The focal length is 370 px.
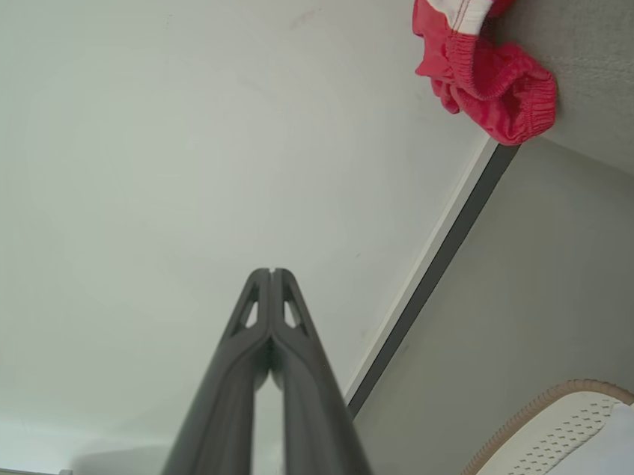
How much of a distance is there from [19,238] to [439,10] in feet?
2.415

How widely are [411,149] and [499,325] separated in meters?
0.345

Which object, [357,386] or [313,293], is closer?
[313,293]

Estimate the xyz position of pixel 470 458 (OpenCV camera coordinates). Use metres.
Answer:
(0.267, 0.386, 0.645)

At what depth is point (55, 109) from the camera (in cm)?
52.8

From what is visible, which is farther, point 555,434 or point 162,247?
point 162,247

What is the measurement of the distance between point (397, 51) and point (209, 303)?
0.577 m

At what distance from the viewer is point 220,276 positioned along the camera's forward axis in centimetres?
72.9

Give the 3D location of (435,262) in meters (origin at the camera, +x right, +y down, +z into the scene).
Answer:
(0.246, 0.054, 0.806)

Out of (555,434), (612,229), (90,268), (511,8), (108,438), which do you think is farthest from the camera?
(108,438)

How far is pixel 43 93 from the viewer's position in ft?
1.691

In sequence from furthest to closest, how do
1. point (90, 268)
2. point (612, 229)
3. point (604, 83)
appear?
point (90, 268) > point (612, 229) > point (604, 83)

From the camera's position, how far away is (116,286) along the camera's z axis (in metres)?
0.697

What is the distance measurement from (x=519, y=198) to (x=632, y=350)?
1.002ft

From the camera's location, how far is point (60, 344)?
29.13 inches

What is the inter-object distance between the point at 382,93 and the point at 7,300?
0.817 metres

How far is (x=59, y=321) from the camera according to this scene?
709 mm

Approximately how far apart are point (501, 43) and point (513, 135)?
0.221 feet

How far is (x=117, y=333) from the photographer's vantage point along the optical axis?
2.467 ft

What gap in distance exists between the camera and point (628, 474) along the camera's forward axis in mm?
372

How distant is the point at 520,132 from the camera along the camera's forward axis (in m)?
0.292

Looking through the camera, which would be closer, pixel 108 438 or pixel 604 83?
pixel 604 83

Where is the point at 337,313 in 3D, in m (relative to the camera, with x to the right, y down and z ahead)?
(0.044, 0.171, 0.835)
